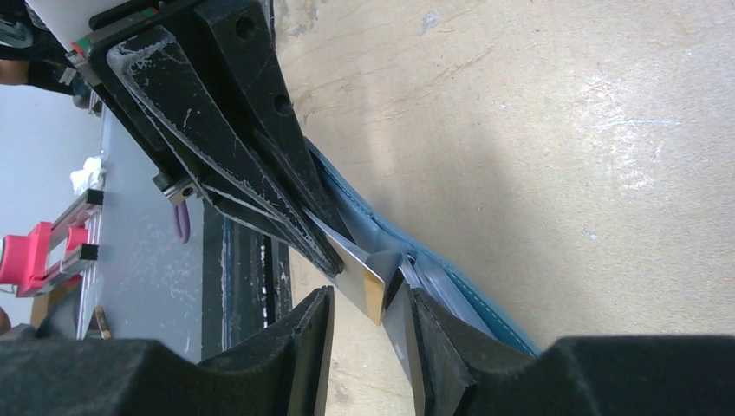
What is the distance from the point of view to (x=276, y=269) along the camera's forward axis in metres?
0.354

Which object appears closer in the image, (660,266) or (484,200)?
(660,266)

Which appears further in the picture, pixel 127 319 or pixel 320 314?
pixel 127 319

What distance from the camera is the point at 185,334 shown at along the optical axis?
43.0 centimetres

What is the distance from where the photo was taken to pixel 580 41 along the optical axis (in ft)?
0.678

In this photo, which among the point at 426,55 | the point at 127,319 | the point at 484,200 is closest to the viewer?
the point at 484,200

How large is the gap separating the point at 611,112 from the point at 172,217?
1.666ft

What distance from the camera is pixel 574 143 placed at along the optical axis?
0.200m

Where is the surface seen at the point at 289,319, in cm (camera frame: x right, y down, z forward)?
(-2.3, 2.9, 10.3)

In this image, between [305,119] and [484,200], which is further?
[305,119]

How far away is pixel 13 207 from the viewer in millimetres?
2007

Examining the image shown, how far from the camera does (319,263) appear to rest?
0.599 ft

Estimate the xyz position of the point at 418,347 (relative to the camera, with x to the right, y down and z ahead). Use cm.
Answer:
(1.3, 4.1, 11.2)

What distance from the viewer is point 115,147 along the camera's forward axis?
2.418 feet

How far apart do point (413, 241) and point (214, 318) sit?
31.0 centimetres

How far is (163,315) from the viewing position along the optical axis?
1.552 feet

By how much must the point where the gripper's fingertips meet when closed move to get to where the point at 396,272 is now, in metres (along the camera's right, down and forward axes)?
(0.012, -0.010, 0.016)

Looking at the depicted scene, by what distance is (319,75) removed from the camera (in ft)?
1.172

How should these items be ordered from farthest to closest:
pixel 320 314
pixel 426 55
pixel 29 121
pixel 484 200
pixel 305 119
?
pixel 29 121, pixel 305 119, pixel 426 55, pixel 484 200, pixel 320 314

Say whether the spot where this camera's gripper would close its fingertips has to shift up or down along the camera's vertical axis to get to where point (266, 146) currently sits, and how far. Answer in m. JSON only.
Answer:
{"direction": "up", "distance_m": 0.064}

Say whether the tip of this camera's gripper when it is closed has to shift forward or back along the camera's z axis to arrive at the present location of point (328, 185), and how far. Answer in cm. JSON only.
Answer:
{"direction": "forward", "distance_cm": 3.4}

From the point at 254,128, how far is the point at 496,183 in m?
0.141

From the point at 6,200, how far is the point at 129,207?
2116 millimetres

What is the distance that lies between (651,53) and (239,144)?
0.659ft

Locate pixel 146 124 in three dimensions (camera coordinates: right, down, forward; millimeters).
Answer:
(-92, -35, 150)

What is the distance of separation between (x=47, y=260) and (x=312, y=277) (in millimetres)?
869

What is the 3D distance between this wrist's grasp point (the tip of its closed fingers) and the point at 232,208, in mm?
98
